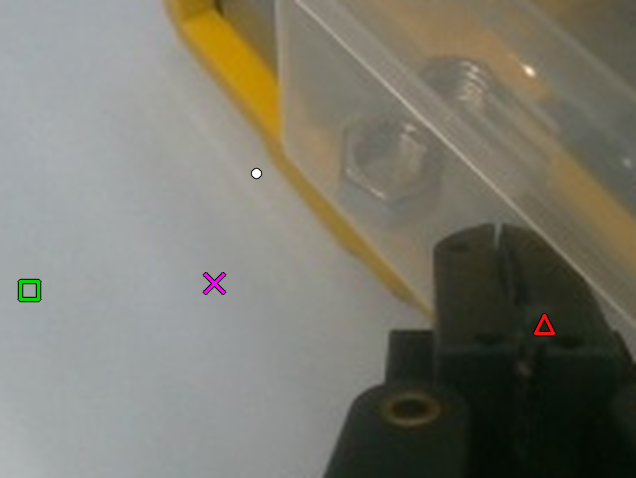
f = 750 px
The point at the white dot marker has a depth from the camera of 12.0 inches.
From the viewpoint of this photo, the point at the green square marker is 11.0 inches away.
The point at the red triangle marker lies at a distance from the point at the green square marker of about 9.2 inches.
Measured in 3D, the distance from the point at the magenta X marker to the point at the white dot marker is 2.0 inches.
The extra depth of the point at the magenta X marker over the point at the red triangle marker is 7.8 inches.
